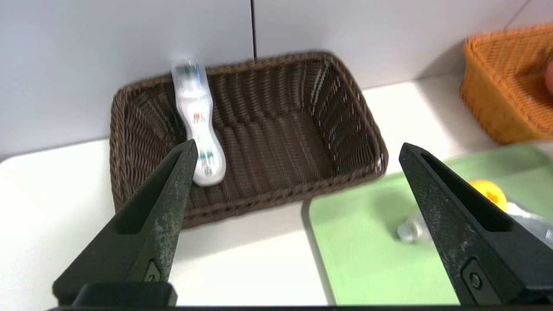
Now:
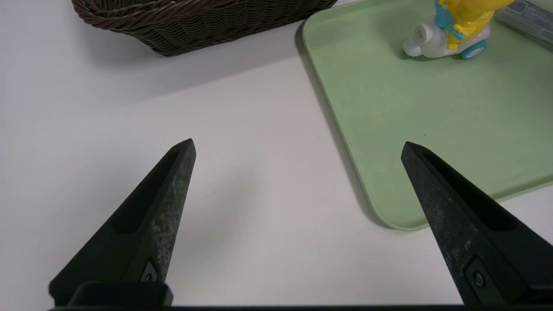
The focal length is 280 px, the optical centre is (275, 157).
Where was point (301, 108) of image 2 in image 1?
[304, 288]
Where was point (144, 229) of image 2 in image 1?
on the gripper
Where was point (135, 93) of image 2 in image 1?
hidden
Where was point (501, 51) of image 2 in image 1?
hidden
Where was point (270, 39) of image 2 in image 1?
[279, 211]
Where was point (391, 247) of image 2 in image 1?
out of view
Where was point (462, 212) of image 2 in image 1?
on the gripper
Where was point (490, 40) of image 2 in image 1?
hidden
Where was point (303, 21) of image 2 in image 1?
[308, 199]
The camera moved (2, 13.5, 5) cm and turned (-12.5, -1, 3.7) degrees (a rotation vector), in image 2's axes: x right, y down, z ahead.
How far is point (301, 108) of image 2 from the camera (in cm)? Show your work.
Same point in image 1: (304, 288)
Lens distortion: small
Corrected for the turn = (304, 288) rotated by (12.5, 1, -3.7) degrees = (313, 218)
Shift in y = 218 − 108 = 110 px
Pixels from centre = 218 − 157 = 61 px
Depth = (focal length × move down − pixels from centre × move ahead) / shift = (280 × 13.5 − 61 × 5) / 110 = (3780 − 305) / 110 = 3475 / 110 = 31.6 cm
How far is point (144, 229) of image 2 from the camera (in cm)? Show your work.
Same point in image 1: it moves with the camera, so can't triangulate
Depth ≈ 7.5 cm
